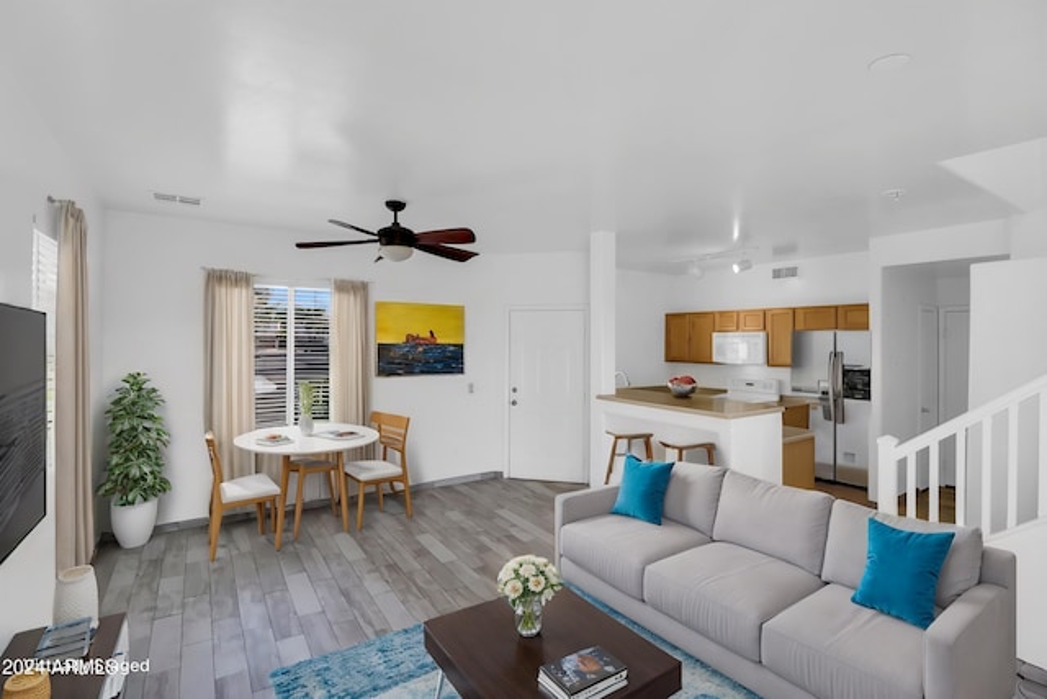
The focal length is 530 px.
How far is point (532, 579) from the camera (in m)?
2.051
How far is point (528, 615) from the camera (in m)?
2.107
